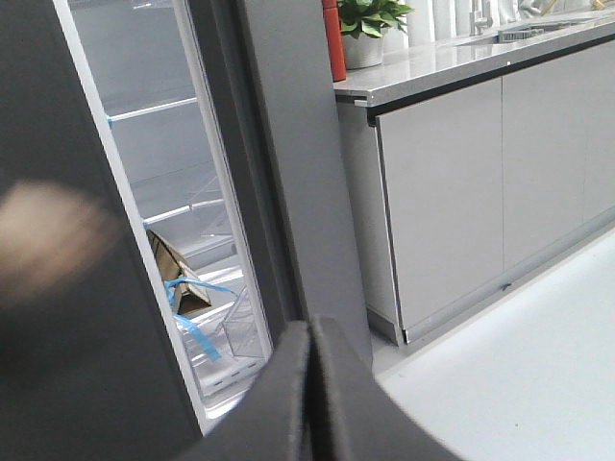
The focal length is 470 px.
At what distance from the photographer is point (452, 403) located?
1314 mm

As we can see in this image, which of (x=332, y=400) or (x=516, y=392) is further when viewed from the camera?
(x=516, y=392)

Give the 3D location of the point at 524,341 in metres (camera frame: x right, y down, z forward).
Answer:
(0.692, 0.384, 1.503)

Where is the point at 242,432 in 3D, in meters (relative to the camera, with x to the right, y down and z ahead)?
(-0.009, 0.031, 0.070)

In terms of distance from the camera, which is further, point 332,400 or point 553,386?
point 553,386

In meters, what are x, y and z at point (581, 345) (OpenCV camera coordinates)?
(0.851, 0.386, 1.465)

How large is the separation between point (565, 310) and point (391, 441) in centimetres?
181.0

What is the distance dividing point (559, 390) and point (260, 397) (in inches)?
58.47

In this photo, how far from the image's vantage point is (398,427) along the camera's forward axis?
74mm

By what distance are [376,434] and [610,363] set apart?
1.635m

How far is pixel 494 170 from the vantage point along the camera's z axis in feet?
5.127

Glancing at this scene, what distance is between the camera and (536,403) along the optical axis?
1.277 metres

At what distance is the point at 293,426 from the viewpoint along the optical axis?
7.2 cm

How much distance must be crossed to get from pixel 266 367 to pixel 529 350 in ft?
5.203

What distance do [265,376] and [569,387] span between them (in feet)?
4.914

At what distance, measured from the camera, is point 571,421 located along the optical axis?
1.218m

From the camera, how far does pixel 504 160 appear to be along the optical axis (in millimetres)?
1574

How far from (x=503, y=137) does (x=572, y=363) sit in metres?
0.713

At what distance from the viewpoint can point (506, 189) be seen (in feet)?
5.358

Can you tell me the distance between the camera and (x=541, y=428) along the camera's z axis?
1.205m
